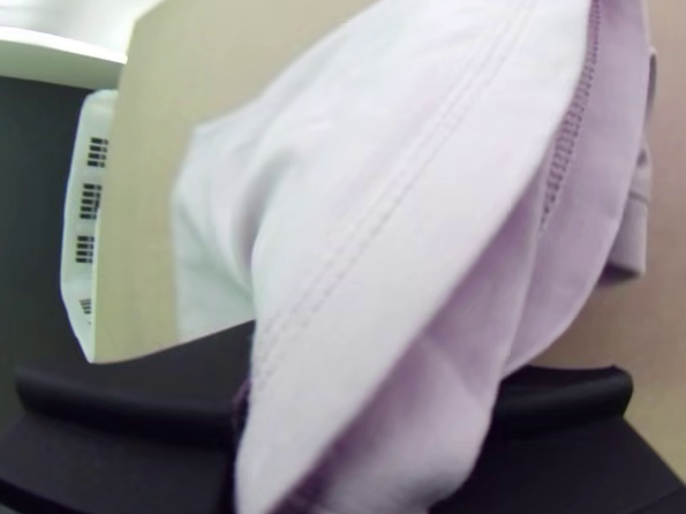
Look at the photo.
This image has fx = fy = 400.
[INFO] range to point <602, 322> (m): 0.135
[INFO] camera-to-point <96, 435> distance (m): 0.040
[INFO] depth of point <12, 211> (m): 1.092
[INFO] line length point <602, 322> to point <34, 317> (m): 1.687
